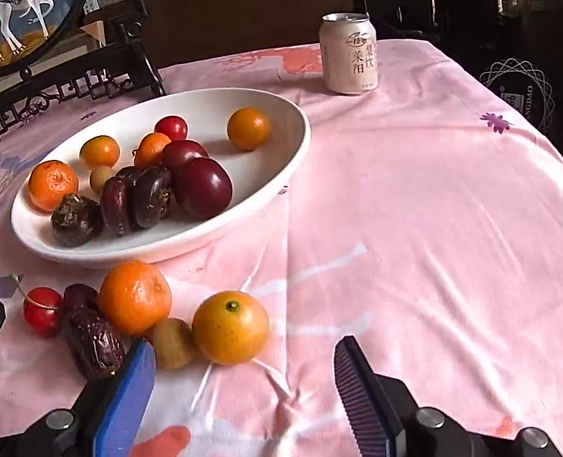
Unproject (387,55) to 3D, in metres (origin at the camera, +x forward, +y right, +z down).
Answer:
(0.516, 0.163, -0.261)

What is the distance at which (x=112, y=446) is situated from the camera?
0.227 ft

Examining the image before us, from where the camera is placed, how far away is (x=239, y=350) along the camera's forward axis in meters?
0.159

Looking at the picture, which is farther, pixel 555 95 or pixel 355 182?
pixel 555 95

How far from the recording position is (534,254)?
7.79 inches

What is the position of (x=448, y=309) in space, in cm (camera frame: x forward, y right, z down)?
(18.2, 8.8, 4.1)

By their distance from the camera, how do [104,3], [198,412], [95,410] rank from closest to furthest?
[95,410], [198,412], [104,3]

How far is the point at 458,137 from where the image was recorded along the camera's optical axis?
0.300 meters

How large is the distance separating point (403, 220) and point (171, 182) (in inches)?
6.09

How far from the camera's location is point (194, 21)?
105.1 centimetres

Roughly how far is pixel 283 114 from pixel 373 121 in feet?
0.272

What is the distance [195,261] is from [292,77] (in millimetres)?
339

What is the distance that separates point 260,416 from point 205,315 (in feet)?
0.172

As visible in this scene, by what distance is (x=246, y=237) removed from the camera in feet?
0.801

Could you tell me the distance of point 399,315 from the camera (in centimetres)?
18.4

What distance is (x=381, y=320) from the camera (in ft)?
0.604

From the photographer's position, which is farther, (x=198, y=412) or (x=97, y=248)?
(x=97, y=248)

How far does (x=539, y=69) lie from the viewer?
35.24 inches

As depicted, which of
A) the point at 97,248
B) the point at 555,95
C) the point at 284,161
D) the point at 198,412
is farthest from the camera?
the point at 555,95

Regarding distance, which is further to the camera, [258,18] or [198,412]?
[258,18]

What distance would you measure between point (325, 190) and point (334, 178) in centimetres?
1.6

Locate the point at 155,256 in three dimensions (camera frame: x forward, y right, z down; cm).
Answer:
(20.6, -7.1, 1.6)

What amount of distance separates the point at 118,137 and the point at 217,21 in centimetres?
87.7
